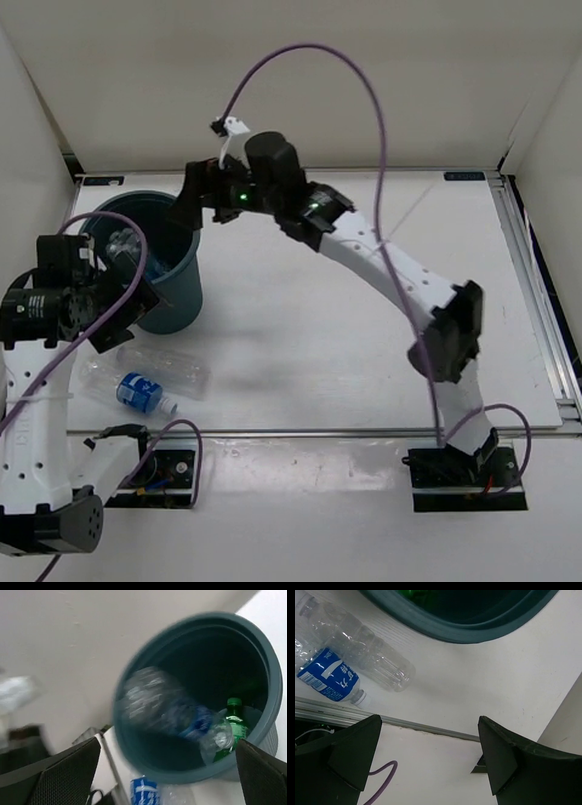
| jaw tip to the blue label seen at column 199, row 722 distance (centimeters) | 23.3 |
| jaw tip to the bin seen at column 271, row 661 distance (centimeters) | 15.9 |
